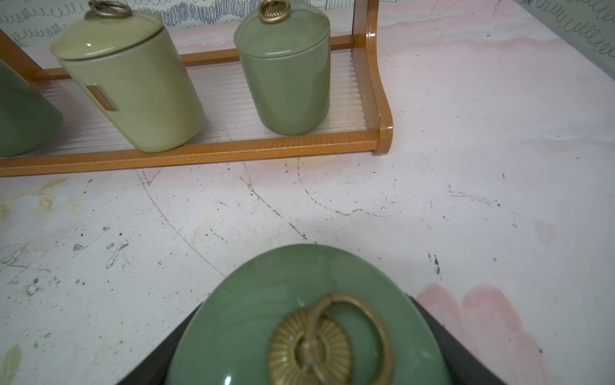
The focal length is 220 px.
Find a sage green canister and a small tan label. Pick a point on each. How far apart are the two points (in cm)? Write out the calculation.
Sage green canister: at (282, 36), depth ≈ 14.6 cm
Small tan label: at (93, 89), depth ≈ 16.1 cm
Gap across the image ≈ 14.6 cm
Depth gap = 16.1 - 14.6 = 1.5 cm
Straight-line distance = √(gap across the image² + depth gap²) = √(14.6² + 1.5²) = 14.7 cm
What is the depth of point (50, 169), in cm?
21.6
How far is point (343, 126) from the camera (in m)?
0.24
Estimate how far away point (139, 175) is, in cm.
23.0
